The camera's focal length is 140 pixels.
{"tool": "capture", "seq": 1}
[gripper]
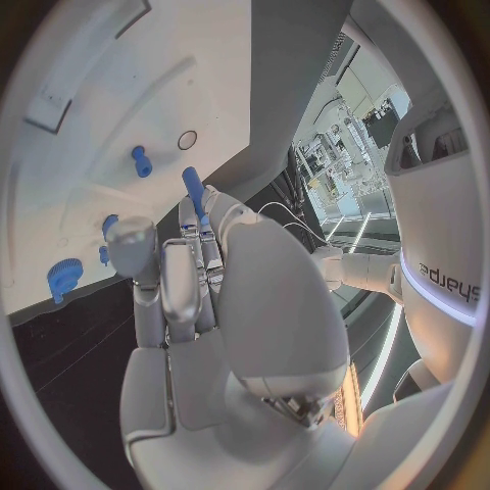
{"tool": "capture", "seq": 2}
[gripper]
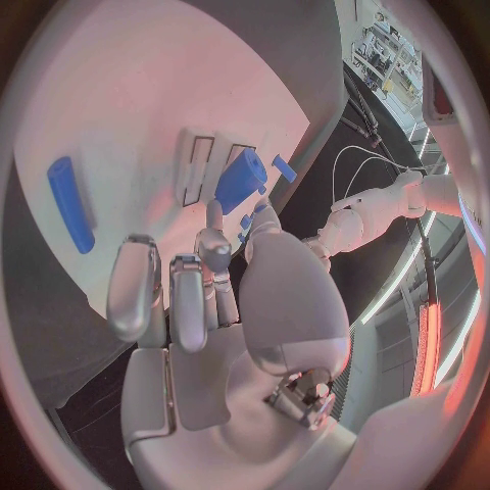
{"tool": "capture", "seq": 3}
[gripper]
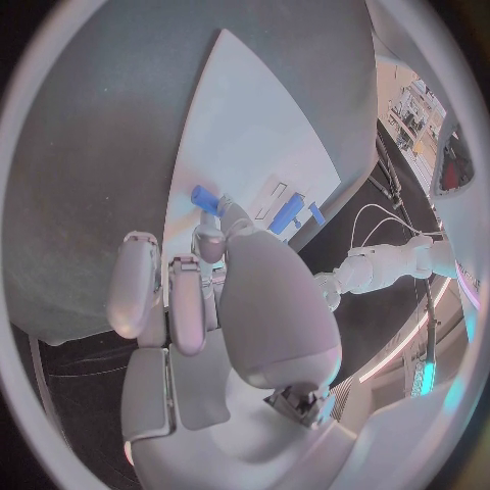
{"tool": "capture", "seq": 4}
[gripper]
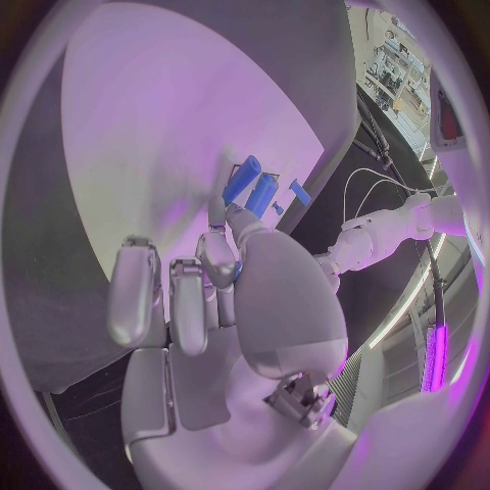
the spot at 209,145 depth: 8.9 cm
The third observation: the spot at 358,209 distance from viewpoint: 56.8 cm
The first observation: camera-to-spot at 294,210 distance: 64.9 cm
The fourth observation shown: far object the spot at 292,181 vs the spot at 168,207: the spot at 292,181
